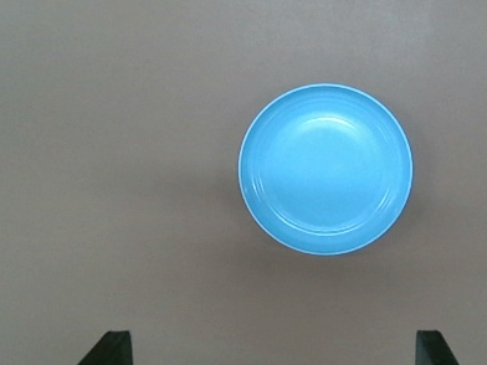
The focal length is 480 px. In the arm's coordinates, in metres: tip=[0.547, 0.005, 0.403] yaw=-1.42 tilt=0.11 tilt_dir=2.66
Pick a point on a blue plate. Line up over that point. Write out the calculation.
Blue plate: pixel (324, 160)
Where the gripper would land: (319, 152)
Gap right in the image ≈ 0.007 m
Gap up in the image ≈ -0.010 m
Image right, in the arm's axes = (cos(yaw), sin(yaw)) = (cos(-1.42), sin(-1.42)) = (0.150, -0.989)
Image up, in the arm's axes = (-sin(yaw), cos(yaw)) = (0.989, 0.150)
Move = gap right × image right + gap up × image up = 0.007 × (0.150, -0.989) + (-0.010) × (0.989, 0.150) = (-0.009, -0.008) m
Target = tip + move = (0.547, 0.005) + (-0.009, -0.008) = (0.538, -0.003) m
Distance to move = √((-0.009)² + (-0.008)²) = 0.012 m
Lined up to begin with (within 0.02 m)? 0.012 < 0.02, so yes
